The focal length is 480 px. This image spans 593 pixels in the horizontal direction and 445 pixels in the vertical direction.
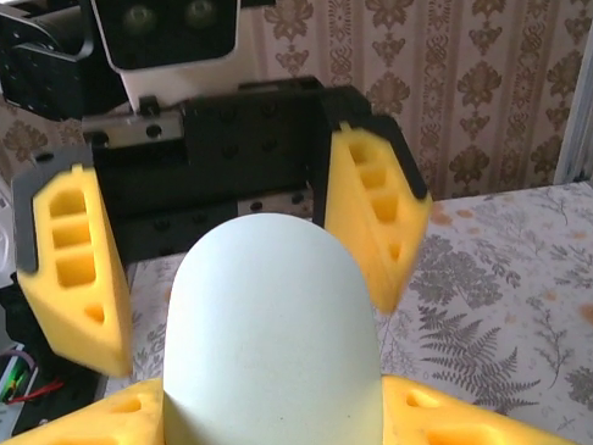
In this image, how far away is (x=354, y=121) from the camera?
0.587 feet

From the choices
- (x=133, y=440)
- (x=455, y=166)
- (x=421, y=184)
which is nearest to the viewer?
(x=133, y=440)

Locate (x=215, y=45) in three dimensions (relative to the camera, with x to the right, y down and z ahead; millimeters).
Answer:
(-26, -56, 150)

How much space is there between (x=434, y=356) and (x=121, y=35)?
46.5 cm

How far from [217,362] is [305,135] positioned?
0.126m

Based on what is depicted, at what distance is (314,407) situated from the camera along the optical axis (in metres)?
0.081

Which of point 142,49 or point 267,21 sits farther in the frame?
point 267,21

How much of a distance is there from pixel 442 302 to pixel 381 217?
0.451 meters

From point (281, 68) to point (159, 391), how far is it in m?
0.671

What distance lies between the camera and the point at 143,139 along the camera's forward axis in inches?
6.91

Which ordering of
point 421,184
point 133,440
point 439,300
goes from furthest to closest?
point 439,300, point 421,184, point 133,440

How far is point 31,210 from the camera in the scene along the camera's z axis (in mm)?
138

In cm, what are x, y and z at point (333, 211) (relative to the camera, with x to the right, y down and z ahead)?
(1.3, -0.4, 17.5)

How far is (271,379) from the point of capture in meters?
0.081

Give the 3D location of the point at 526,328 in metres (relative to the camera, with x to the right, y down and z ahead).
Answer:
(0.250, 0.116, 0.533)

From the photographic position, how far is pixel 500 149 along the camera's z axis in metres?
0.818

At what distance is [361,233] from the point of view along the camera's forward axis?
159 millimetres

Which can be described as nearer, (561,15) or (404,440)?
(404,440)

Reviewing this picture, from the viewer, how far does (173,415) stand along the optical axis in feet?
0.263

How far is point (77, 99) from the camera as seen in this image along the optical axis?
24.5cm

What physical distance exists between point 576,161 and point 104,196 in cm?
84.9

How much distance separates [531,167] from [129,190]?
32.21 inches

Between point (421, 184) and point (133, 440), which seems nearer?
point (133, 440)
